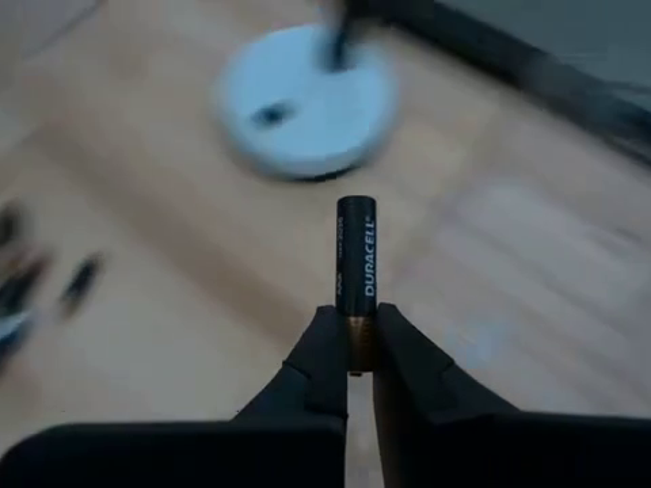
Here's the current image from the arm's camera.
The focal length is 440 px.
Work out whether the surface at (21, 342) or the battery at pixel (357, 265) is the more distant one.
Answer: The surface at (21, 342).
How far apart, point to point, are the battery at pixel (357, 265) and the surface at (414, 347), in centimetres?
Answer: 3.0 centimetres.
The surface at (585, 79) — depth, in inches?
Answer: 13.4 inches.
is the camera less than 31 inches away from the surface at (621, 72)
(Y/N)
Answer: Y.
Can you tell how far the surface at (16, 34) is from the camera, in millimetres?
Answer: 373 millimetres.
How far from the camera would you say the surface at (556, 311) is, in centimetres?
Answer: 29.2 centimetres.
